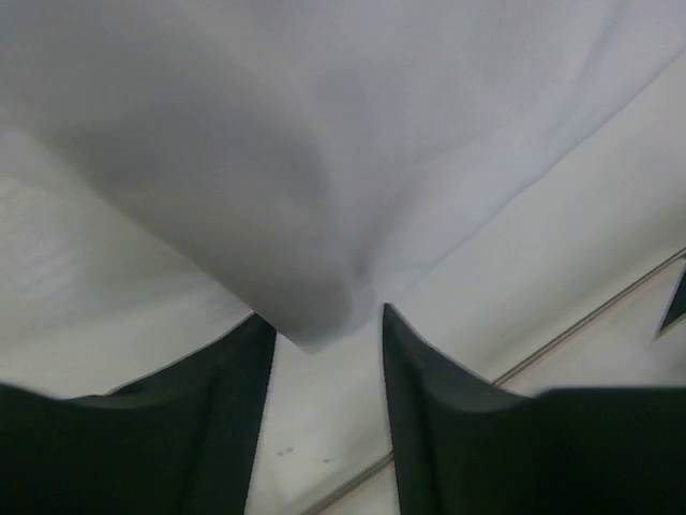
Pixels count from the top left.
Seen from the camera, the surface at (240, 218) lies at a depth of 13.4 cm.
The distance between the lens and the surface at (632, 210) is 27.3 cm.
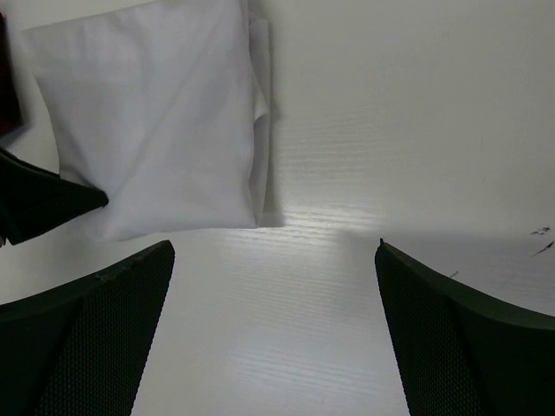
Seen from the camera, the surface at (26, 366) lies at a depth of 6.8 cm.
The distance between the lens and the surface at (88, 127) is 34.9 cm.
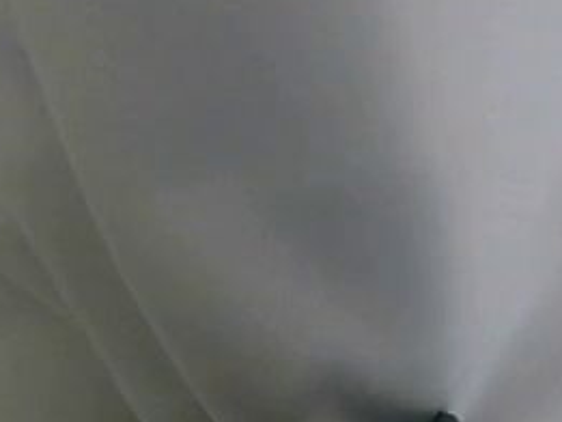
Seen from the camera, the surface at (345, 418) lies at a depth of 12.8 cm.
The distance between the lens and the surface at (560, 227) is 15.4 cm.
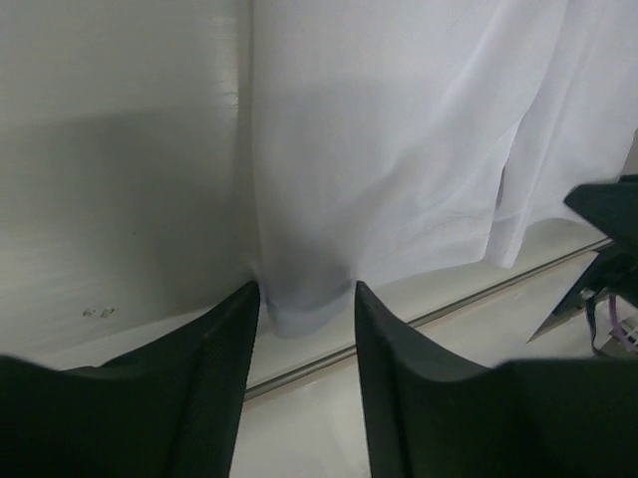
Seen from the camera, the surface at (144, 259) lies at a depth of 11.4 cm.
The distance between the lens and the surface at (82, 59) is 7.7 cm.
